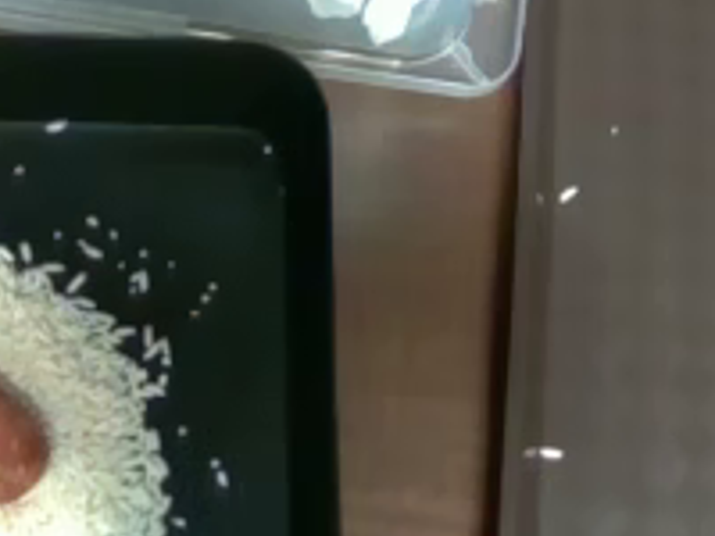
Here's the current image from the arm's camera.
Input: Which is nearer to us in this shot, the surface at x=648, y=12 or the surface at x=98, y=76? Tell me briefly.
Output: Closer: the surface at x=98, y=76
Input: distance from the surface at x=166, y=512 to the surface at x=69, y=487? Report lengths in mm. Answer in a sentence.
Output: I get 28 mm.
Input: Measure the straight-line distance from the surface at x=516, y=148 to the surface at x=563, y=58. Report lengths in mm. Tell me briefly.
Output: approx 38 mm
Input: Is it the surface at x=166, y=512 or the surface at x=627, y=166 that's farther from the camera? Answer in a sentence.
Output: The surface at x=627, y=166 is more distant.
